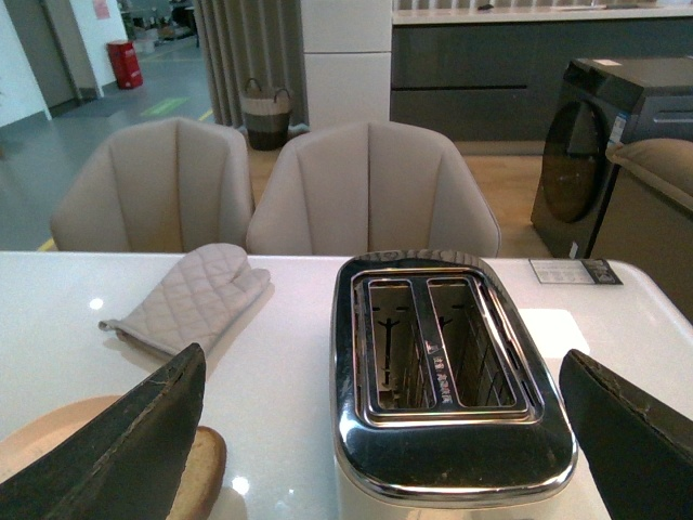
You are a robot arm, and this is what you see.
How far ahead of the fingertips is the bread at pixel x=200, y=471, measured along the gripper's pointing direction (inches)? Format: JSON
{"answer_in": 6.3}
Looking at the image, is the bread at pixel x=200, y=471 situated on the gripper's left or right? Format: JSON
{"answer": "left"}
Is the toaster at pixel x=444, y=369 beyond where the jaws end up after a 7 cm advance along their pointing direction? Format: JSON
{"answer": true}
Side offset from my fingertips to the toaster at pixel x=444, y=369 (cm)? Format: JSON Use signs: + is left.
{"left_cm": -6.0}
